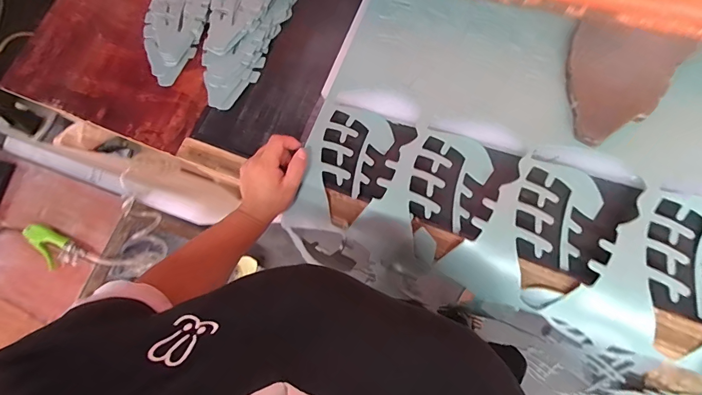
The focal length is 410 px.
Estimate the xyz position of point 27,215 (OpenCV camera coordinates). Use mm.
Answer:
(-748, 41, 943)

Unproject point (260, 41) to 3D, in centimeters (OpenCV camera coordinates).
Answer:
(-13.9, -23.8, 62.4)

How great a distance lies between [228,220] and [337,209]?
0.445 ft

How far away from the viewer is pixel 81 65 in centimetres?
72.4

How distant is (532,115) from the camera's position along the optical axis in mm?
512

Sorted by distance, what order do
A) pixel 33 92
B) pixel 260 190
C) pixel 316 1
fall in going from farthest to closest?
pixel 33 92
pixel 316 1
pixel 260 190

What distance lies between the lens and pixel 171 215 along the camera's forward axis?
0.943 metres

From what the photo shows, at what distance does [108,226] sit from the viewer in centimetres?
85.8

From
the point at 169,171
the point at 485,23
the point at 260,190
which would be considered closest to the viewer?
the point at 260,190

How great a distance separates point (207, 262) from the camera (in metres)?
0.480

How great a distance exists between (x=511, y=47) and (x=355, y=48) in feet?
0.681

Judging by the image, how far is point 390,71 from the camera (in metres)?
0.554

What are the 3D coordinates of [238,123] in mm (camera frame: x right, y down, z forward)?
(-167, -109, 605)

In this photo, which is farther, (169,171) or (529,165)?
(169,171)

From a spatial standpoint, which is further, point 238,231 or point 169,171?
point 169,171

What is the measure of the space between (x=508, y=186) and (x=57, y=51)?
0.799 metres

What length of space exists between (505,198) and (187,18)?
57.4 cm

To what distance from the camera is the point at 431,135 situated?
51.6 centimetres

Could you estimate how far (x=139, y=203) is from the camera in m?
0.876

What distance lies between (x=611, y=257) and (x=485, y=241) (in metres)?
0.125

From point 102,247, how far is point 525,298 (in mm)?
816

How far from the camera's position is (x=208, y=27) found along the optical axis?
0.662m

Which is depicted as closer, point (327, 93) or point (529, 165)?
point (529, 165)
